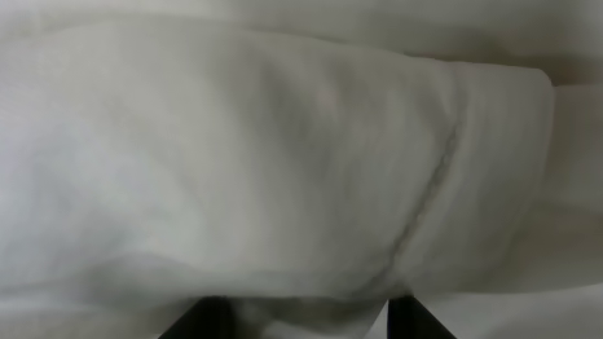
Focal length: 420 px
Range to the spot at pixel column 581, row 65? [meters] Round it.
0.10

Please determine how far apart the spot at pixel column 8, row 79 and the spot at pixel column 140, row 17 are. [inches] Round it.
1

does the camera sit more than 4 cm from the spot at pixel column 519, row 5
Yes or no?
yes

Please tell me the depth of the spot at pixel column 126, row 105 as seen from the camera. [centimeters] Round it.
7

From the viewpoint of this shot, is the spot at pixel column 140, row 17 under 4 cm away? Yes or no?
no

